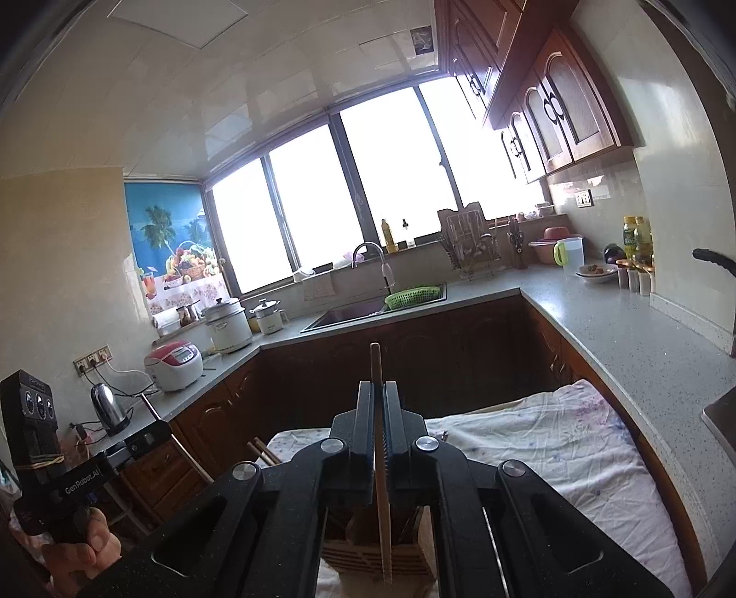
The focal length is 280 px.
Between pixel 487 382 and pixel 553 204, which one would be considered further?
pixel 553 204

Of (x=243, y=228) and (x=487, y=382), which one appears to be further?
(x=243, y=228)

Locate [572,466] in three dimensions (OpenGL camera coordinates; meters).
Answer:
(0.308, -0.235, -0.313)

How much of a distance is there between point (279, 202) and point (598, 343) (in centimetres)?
221.2

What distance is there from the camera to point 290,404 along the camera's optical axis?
63.93 inches

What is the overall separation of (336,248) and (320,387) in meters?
1.04

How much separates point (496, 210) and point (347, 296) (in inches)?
46.21

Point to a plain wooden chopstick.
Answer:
(380, 460)

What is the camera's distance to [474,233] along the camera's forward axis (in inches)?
56.28

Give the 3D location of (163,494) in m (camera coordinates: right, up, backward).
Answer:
(-0.832, -0.710, -0.714)

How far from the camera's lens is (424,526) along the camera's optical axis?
224 mm

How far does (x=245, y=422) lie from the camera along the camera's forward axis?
1.29 metres

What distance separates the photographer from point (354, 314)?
171.0cm

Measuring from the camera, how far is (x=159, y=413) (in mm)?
896

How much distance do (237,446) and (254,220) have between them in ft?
5.76

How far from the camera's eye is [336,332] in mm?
1400

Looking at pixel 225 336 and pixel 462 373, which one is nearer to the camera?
pixel 462 373

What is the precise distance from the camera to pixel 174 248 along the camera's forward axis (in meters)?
1.74
